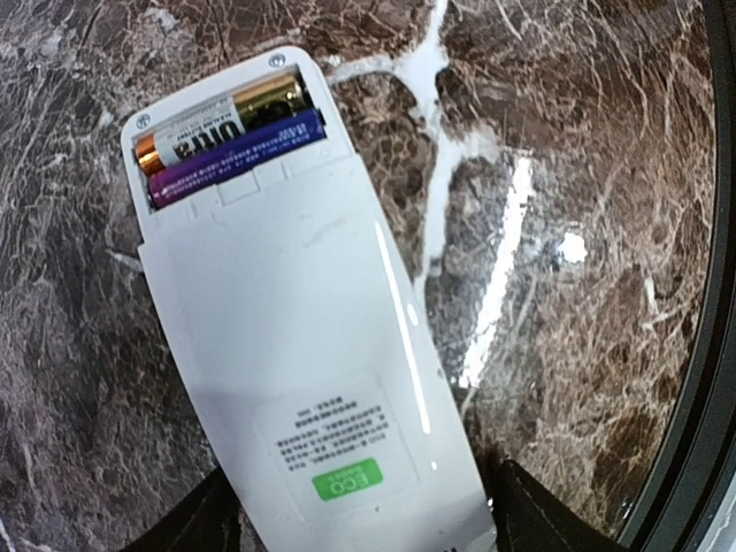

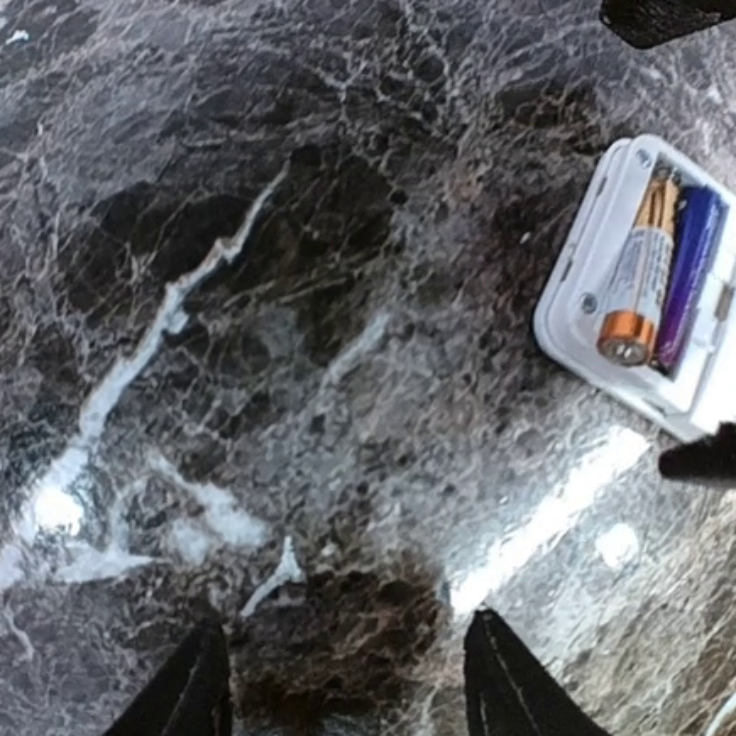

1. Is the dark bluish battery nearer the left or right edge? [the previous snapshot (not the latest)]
Left.
